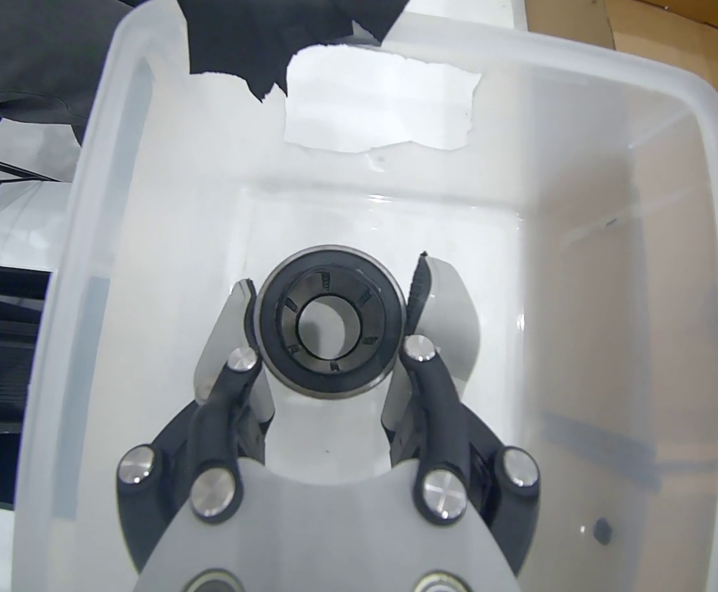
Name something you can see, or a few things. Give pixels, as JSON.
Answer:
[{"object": "bin", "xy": [702, 100]}]

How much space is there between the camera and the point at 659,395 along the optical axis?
10.5 centimetres

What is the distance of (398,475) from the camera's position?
6.3 cm

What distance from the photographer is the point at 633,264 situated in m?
0.119

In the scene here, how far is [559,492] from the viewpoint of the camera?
14.6 cm

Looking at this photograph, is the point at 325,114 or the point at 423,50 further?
the point at 325,114

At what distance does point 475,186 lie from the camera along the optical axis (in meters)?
0.167

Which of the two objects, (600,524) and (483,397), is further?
(483,397)

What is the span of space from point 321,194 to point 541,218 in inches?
5.05

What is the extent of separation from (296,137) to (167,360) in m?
0.129

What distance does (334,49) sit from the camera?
9.2 cm

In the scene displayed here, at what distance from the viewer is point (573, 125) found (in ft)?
0.378

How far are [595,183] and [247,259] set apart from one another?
177 mm

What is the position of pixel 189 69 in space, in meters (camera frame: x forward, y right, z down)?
(0.098, -0.060, -0.080)

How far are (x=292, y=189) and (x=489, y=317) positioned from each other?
0.447 ft

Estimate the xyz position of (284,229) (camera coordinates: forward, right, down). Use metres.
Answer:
(0.174, -0.044, -0.038)

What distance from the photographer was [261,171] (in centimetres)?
16.9
